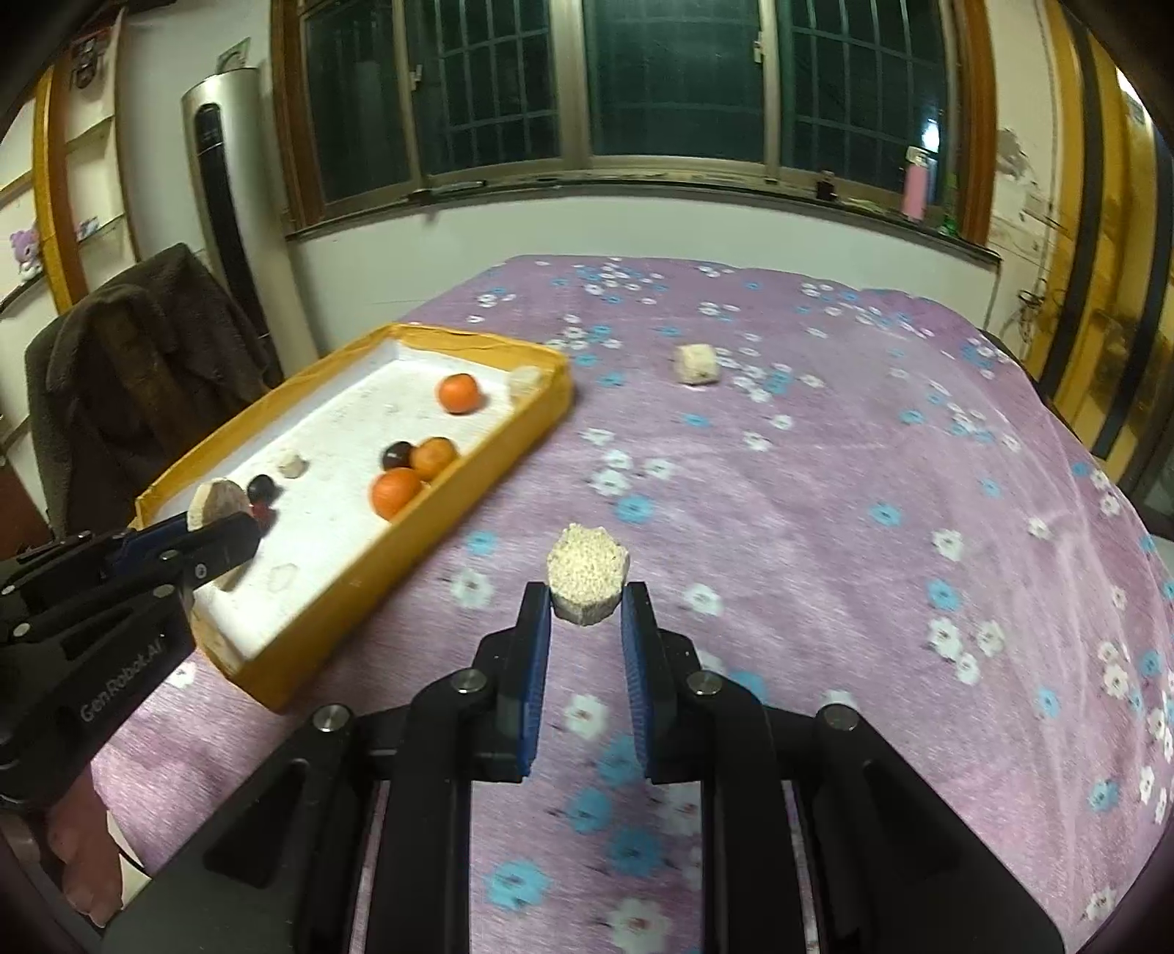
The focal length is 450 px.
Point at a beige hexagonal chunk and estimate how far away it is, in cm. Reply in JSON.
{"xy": [588, 573], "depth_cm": 12.0}
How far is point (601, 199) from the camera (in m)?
1.149
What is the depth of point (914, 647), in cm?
17.2
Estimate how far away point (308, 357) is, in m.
1.672
